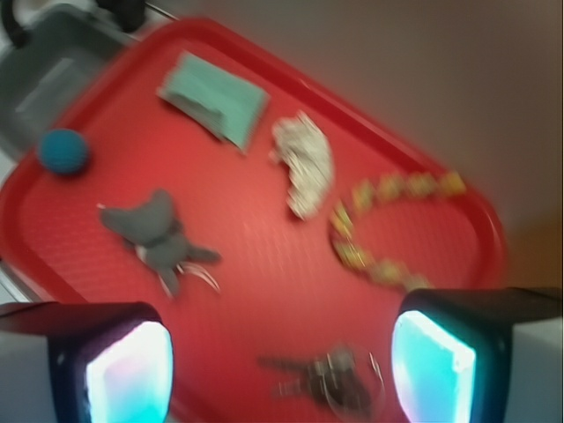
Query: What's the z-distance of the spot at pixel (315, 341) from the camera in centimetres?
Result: 24.5 centimeters.
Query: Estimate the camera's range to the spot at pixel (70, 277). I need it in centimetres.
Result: 24.3 centimeters.
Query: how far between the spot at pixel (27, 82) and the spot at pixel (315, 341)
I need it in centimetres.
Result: 38.0 centimeters.
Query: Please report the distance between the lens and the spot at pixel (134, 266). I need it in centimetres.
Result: 24.9 centimeters.
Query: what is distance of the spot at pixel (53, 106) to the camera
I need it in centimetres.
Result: 27.3 centimeters.
